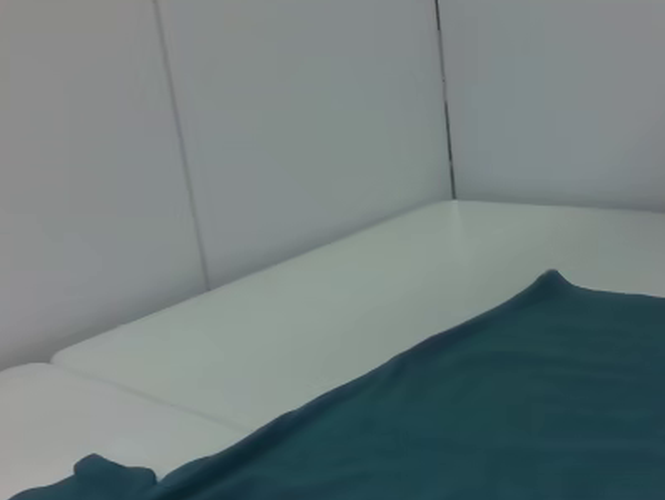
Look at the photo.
### Depth reading at the point at (127, 161)?
1.021 m

### How long would a straight line from the point at (20, 253) to the point at (403, 273) be?
0.377 m

### Any idea how far the point at (127, 161) is from the point at (625, 72)?
0.523 m

